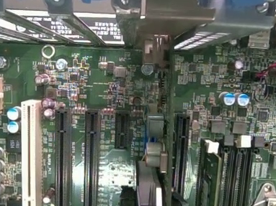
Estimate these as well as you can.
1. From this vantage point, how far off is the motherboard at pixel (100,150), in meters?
Looks like 0.201 m.
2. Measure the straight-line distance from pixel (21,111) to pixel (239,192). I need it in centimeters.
About 16.5 cm apart.
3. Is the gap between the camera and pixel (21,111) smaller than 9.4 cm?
no
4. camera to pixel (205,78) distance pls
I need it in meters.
0.197 m, roughly.
